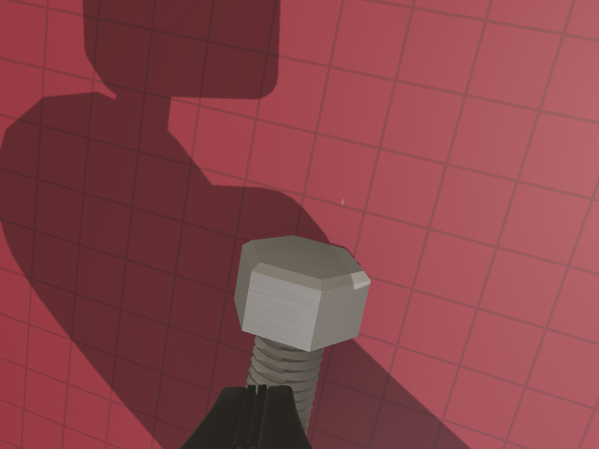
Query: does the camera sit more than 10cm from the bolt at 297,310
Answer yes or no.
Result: yes
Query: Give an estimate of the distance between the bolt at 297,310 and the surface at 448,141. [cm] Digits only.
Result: 5.9
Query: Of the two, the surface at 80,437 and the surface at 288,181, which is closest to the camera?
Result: surface at 288,181
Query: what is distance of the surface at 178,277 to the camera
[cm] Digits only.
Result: 18.3
